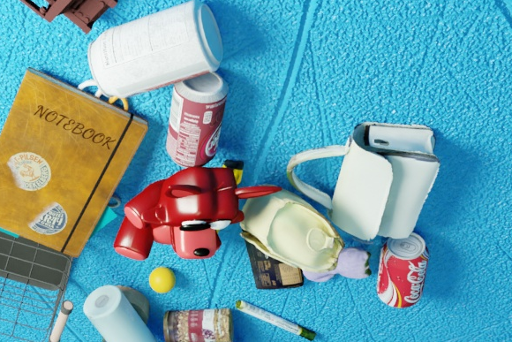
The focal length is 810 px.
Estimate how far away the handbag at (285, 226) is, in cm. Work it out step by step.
Edges: (243, 205), (339, 254)
Real span ≈ 14.0 cm
Apparent span = sqrt((339 - 243)^2 + (254 - 205)^2) = 108 px
Distance from the camera = focal length * real span / apparent span = 810 * 14.0 / 108 = 105.0 cm
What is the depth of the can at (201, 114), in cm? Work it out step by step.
Edges: (204, 74), (185, 167)
Real span ≈ 11.4 cm
Apparent span = sqrt((204 - 185)^2 + (167 - 74)^2) = 95 px
Distance from the camera = focal length * real span / apparent span = 810 * 11.4 / 95 = 97.2 cm
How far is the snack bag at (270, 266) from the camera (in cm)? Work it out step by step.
Edges: (247, 251), (303, 282)
Real span ≈ 9.3 cm
Apparent span = sqrt((303 - 247)^2 + (282 - 251)^2) = 64 px
Distance from the camera = focal length * real span / apparent span = 810 * 9.3 / 64 = 117.7 cm
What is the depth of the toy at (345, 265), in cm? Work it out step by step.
Edges: (303, 271), (369, 265)
Real span ≈ 9.6 cm
Apparent span = sqrt((369 - 303)^2 + (271 - 265)^2) = 66 px
Distance from the camera = focal length * real span / apparent span = 810 * 9.6 / 66 = 117.8 cm
